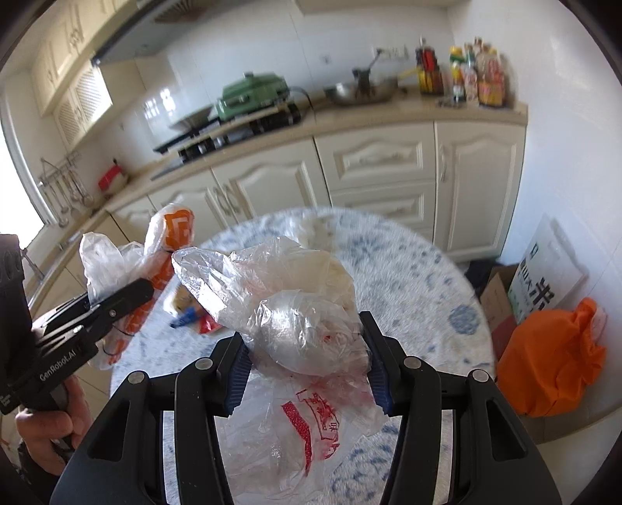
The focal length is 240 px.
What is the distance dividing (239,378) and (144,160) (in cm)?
191.2

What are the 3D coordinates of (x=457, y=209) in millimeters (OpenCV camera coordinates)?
(596, -177, 796)

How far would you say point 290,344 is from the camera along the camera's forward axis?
0.270 ft

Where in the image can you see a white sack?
[548,268]

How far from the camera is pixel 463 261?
975 millimetres

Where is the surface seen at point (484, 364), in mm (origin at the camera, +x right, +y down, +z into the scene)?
(178, 109, 170)

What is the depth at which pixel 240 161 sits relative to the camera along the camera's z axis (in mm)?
785

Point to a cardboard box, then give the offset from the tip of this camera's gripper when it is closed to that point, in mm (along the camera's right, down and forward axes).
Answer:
(498, 307), offset (755, 170, 574)

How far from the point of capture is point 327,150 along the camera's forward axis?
727mm

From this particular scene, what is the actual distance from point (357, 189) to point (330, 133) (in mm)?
224

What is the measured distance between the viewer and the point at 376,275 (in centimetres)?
29.9

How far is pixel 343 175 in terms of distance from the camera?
30.84 inches

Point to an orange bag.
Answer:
(548, 365)

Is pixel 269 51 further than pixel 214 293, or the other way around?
pixel 269 51

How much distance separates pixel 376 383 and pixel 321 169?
2.554ft

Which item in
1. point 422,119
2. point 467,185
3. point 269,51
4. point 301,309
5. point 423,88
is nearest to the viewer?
point 301,309

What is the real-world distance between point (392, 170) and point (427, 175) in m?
0.130

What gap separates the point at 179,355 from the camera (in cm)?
28.7

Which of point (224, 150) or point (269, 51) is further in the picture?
point (269, 51)

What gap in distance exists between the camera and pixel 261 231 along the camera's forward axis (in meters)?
0.453
